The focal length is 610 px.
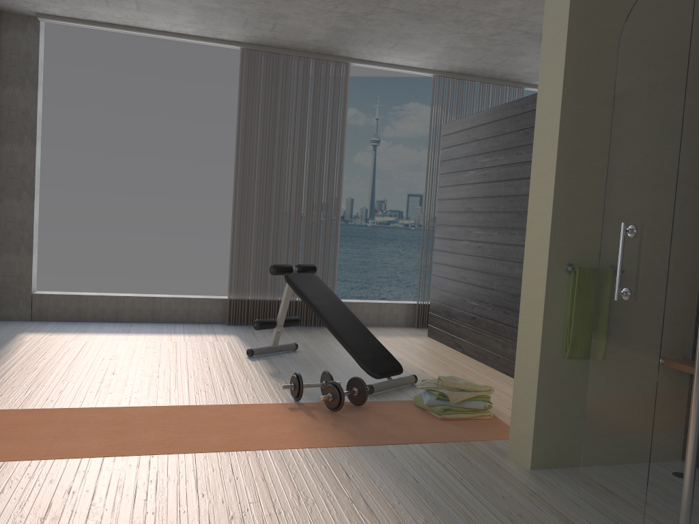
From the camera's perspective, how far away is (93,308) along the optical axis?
5762 mm

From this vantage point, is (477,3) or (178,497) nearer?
(178,497)

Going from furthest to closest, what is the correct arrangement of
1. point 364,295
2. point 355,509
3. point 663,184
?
point 364,295, point 355,509, point 663,184

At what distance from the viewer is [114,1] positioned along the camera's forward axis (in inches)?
193

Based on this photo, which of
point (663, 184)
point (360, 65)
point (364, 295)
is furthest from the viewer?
point (364, 295)

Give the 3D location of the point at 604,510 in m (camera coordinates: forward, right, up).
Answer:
(2.38, 1.00, -0.98)

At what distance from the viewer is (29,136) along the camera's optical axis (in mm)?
5493

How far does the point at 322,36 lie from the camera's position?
18.0 feet

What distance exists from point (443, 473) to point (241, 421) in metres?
1.13

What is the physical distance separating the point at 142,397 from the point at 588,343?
2.48 metres

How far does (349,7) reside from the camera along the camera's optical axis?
469 centimetres

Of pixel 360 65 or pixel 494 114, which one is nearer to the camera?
pixel 494 114

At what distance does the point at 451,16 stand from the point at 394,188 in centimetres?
3099

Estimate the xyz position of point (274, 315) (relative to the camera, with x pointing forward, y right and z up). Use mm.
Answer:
(6182, -770, -547)

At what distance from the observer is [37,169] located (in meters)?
5.62

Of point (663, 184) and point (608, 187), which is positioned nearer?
point (663, 184)

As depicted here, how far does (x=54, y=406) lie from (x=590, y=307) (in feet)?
9.25

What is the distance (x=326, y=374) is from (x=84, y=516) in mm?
1809

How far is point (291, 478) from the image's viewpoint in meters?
2.57

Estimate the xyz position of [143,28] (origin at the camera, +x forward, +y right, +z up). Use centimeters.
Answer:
(558, -190, 215)

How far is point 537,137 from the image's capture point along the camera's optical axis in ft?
9.48

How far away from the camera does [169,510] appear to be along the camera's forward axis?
7.32ft

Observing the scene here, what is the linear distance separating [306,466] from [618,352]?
4.61 ft
